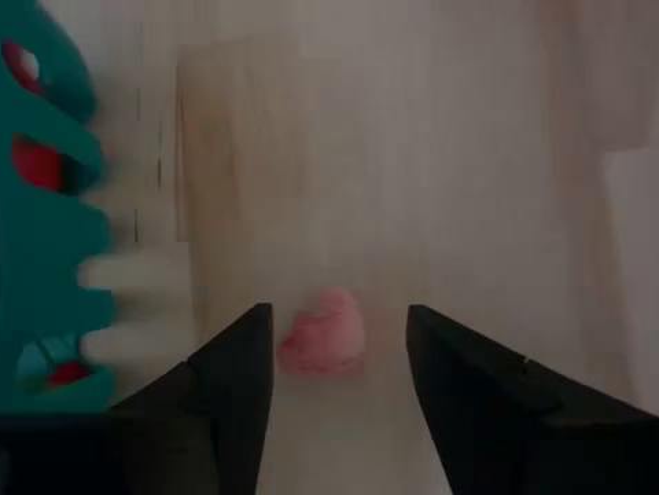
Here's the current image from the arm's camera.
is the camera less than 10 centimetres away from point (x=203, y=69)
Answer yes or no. No.
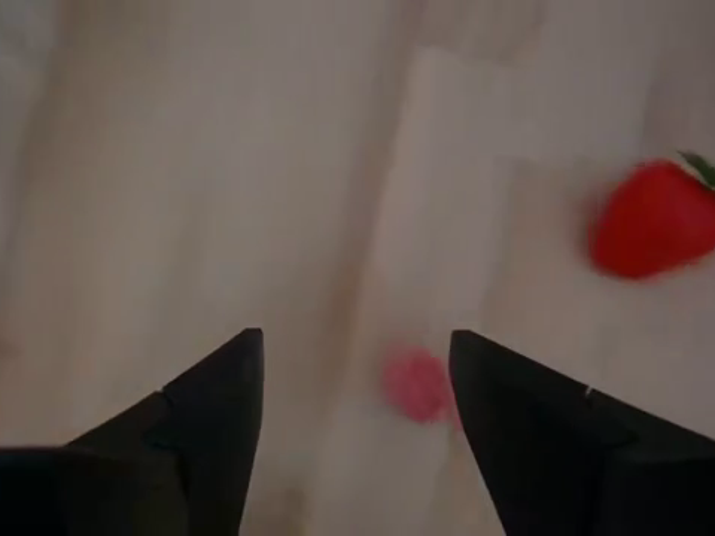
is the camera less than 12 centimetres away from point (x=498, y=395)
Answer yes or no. Yes.
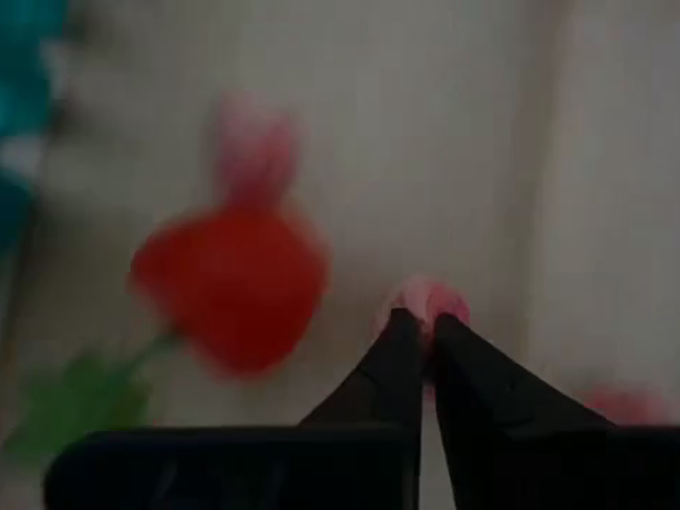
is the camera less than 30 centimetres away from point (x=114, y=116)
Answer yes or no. Yes.
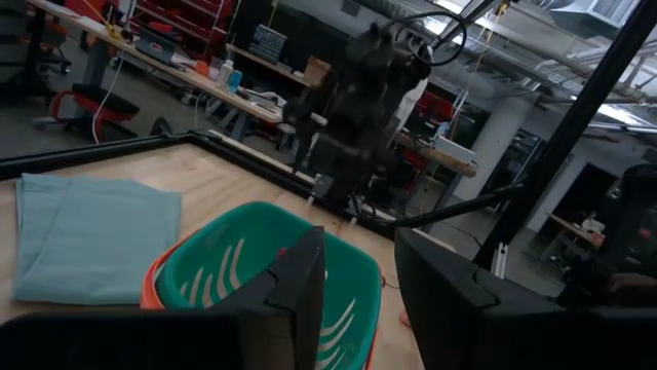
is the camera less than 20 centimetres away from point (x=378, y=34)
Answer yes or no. No.
